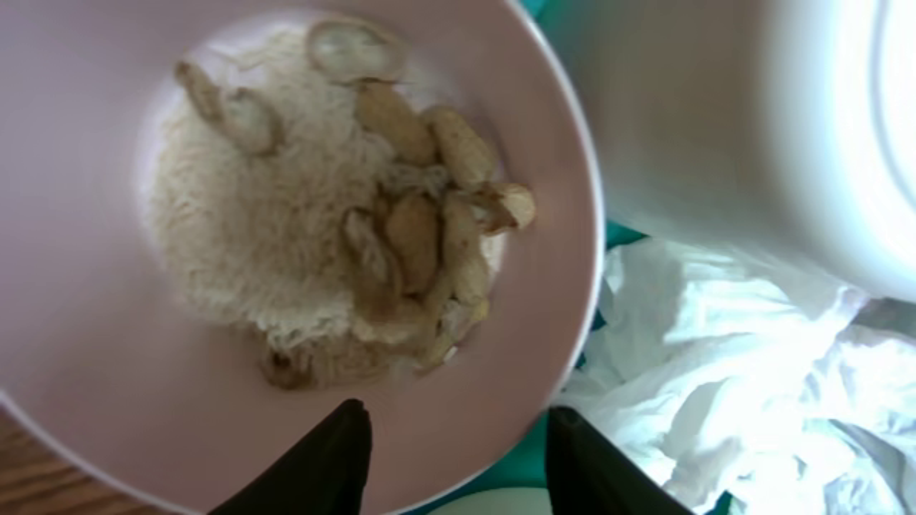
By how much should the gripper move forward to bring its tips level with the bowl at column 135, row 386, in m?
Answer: 0.012 m
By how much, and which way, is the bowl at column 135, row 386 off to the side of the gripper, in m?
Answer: Left: 0.075 m
